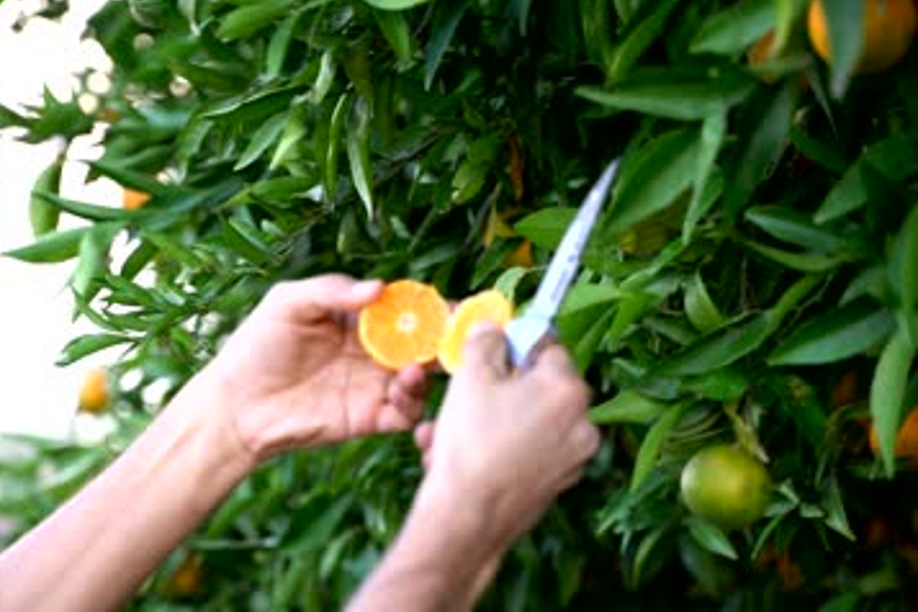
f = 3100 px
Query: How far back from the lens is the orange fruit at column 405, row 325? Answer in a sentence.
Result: The depth is 2.0 metres.
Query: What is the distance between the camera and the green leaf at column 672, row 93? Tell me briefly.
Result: Around 1.7 metres.
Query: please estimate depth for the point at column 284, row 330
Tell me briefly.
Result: Maybe 2.1 metres.
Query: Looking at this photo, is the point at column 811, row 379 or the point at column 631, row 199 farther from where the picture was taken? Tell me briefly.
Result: Probably the point at column 811, row 379.
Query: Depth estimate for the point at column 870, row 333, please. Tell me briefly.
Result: Roughly 1.8 metres.
